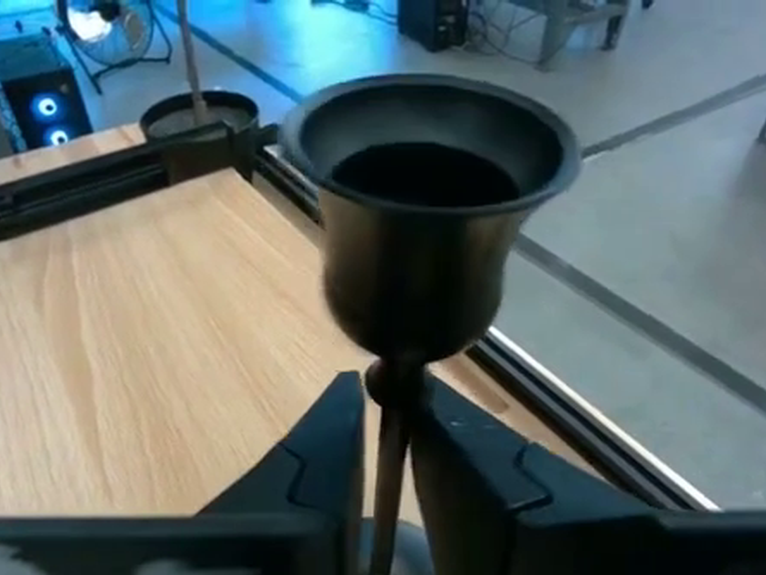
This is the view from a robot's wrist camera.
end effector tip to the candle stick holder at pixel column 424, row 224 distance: 5.1 cm
